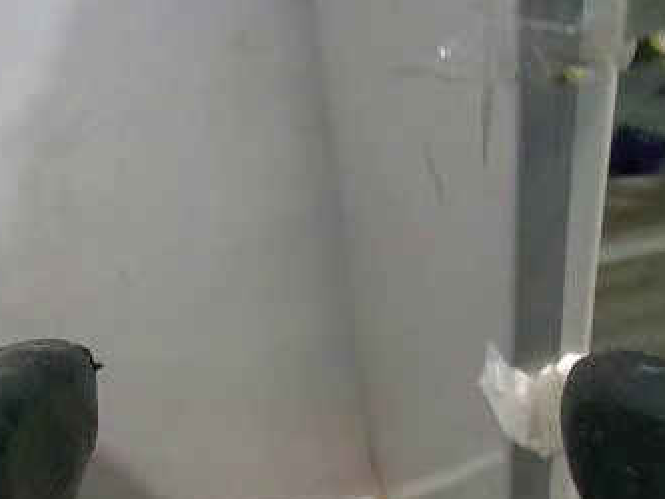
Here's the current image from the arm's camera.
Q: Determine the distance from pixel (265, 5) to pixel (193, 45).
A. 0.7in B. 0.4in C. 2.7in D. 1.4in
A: C
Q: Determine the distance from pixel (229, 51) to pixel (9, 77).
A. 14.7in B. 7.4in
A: B
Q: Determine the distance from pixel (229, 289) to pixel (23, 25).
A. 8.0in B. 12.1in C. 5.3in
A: B
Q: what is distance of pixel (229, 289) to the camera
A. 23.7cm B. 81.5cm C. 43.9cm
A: B
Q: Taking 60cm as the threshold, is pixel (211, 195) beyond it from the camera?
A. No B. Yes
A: B
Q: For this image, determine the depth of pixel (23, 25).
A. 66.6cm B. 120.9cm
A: A
